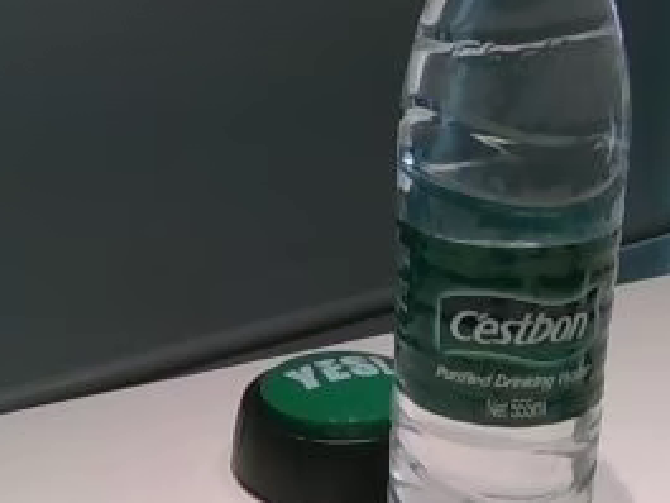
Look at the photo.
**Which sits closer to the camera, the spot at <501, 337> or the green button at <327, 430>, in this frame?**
Looks like the spot at <501, 337>.

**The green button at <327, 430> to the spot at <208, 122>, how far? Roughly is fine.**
roughly 60 centimetres

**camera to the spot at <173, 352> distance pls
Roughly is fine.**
I'd estimate 81 centimetres.

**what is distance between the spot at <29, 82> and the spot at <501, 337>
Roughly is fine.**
I'd say 64 centimetres.

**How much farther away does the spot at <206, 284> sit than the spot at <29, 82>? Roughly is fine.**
14 centimetres, approximately.

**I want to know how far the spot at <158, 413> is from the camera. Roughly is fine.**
Close to 43 centimetres.

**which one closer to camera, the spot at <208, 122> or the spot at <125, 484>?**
That would be the spot at <125, 484>.

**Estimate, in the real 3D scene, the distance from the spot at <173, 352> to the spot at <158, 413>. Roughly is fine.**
Around 38 centimetres.

